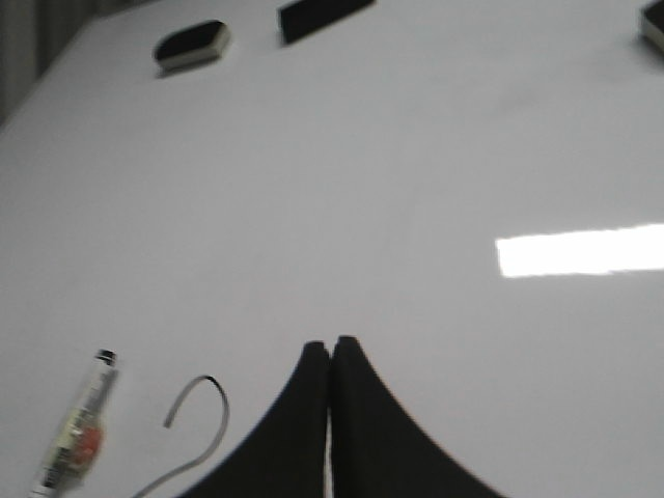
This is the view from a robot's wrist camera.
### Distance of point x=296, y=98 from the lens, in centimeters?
57.4

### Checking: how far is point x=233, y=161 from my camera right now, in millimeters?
553

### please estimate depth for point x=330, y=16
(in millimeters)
653

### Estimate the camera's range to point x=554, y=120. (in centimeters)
39.8

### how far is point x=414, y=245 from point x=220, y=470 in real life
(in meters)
0.329

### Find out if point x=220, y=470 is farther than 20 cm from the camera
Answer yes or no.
No

